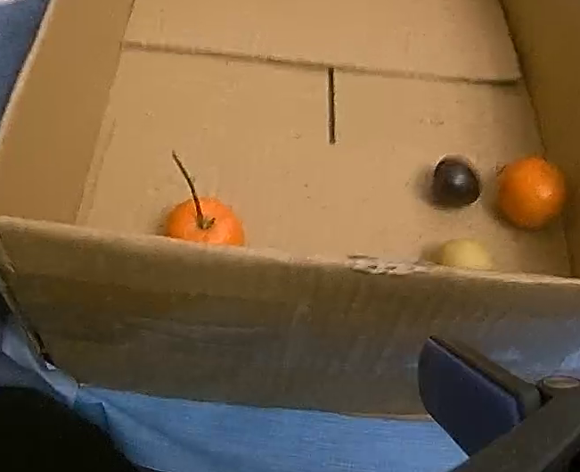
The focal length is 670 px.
(1) Which has the larger distance to the camera, pixel [453, 136] or pixel [508, 315]?
Solution: pixel [453, 136]
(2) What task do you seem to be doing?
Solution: I seem to be picking up or sorting small fruit-like items in a cardboard box.
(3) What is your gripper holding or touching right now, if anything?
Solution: Nothing that can be seen.
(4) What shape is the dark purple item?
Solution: It is round, like a small ball.
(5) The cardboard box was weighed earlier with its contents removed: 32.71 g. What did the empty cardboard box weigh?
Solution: 32.71 g
